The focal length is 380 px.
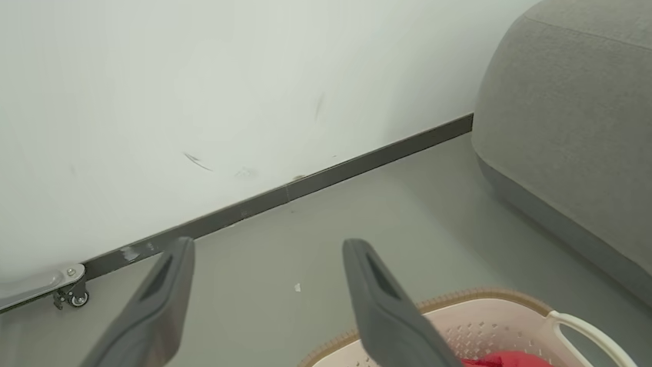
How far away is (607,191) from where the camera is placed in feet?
1.548

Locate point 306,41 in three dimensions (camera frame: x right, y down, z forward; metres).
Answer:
(-0.035, -0.241, 0.651)

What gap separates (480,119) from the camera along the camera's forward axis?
2.089 feet

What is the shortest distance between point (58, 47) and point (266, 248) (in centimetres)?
46.9

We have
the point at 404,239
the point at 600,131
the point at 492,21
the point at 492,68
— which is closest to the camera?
the point at 600,131

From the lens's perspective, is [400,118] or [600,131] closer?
[600,131]

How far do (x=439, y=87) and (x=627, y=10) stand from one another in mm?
389

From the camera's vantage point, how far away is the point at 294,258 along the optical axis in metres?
0.678

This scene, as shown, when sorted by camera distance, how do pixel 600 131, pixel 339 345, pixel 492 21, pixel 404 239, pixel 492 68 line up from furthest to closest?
1. pixel 492 21
2. pixel 404 239
3. pixel 492 68
4. pixel 600 131
5. pixel 339 345

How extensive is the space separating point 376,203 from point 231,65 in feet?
1.240

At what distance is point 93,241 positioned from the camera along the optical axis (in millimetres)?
662

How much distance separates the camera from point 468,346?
0.427m

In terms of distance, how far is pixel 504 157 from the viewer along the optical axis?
0.613 meters

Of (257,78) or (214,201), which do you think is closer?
(257,78)

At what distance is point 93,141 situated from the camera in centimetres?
57.7

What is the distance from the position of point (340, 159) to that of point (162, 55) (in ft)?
1.331

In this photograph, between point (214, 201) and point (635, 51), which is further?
point (214, 201)

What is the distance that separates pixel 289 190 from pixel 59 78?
45.8cm

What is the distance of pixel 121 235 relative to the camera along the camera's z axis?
68.3cm

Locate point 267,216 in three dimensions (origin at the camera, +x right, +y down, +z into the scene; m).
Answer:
(-0.122, 0.069, 0.777)

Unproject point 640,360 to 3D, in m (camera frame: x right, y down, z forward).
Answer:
(0.381, 0.215, 0.483)

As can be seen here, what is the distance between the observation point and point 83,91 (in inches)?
21.07

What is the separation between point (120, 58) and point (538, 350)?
649 mm
